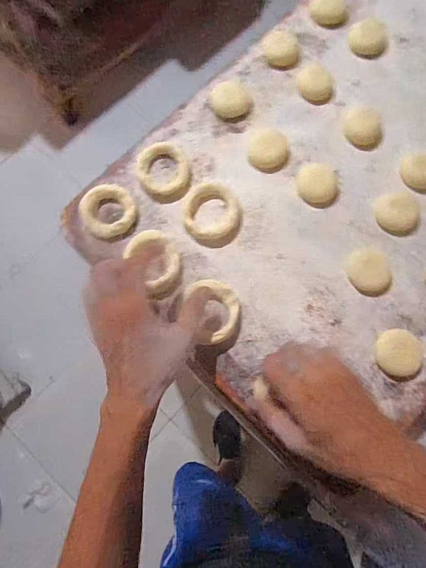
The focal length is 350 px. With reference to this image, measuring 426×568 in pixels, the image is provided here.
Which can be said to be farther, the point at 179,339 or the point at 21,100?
the point at 21,100

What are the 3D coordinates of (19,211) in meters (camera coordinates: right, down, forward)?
(-0.794, -0.298, 1.445)

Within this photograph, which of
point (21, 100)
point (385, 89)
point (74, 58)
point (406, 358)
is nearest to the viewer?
point (406, 358)

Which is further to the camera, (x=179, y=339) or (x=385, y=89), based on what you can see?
(x=385, y=89)

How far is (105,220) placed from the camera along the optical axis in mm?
393

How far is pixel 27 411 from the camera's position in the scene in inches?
51.44

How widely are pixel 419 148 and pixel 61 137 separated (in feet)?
4.738

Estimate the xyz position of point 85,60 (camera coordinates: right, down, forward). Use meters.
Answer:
(-0.494, -0.868, 1.369)

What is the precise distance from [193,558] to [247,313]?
355 mm

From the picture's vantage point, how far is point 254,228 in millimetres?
395

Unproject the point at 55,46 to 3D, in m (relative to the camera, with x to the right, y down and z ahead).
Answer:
(-0.585, -0.883, 1.308)

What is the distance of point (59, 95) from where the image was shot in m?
1.402

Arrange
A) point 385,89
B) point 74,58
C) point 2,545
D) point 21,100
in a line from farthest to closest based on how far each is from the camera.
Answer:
point 21,100 > point 74,58 > point 2,545 > point 385,89

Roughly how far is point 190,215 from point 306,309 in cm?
16.3

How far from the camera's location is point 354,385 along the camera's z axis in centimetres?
29.9

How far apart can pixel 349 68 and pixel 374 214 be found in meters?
0.199

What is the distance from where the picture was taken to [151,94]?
1491mm

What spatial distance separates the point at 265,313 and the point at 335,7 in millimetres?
387

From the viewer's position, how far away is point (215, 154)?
0.413 metres

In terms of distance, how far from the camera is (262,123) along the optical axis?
1.358 ft

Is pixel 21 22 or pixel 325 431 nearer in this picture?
pixel 325 431

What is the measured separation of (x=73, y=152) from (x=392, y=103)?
1.411 meters

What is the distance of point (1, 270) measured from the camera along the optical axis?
4.600 feet
